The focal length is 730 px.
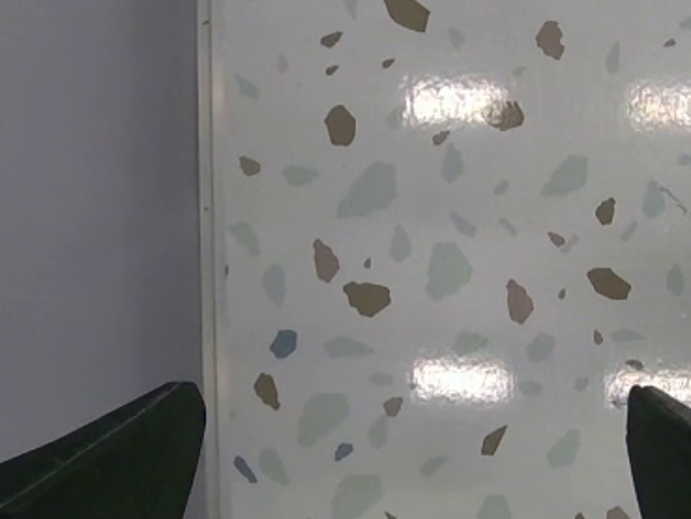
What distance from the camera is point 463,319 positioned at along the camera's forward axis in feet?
1.128

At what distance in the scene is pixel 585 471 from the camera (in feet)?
1.104

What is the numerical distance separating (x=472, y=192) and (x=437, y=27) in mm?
77

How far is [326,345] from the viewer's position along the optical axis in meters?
0.362

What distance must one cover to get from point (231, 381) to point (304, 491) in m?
0.067

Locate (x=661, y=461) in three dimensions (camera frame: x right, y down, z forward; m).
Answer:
(0.053, 0.034, 0.115)

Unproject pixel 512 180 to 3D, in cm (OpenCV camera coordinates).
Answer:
(7.7, -3.6, 33.1)

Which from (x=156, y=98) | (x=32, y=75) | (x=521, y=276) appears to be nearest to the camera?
(x=32, y=75)

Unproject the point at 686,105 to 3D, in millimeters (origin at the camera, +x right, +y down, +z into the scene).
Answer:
(152, -69, 309)

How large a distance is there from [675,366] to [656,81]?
0.131 meters

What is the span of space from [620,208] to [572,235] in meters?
0.025

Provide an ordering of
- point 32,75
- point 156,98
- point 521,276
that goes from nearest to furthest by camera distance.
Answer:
point 32,75 → point 521,276 → point 156,98

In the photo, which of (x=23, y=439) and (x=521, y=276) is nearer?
(x=23, y=439)

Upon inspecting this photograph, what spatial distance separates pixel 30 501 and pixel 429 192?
269 mm

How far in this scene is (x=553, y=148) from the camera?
0.325m

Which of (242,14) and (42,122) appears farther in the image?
(242,14)

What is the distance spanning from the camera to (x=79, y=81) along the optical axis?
1.039 ft

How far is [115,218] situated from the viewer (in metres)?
0.344

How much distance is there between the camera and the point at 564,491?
0.340m

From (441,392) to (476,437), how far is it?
0.092 ft

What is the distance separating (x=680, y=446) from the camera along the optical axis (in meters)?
0.107

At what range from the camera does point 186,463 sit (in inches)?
5.61

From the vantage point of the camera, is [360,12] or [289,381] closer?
[360,12]
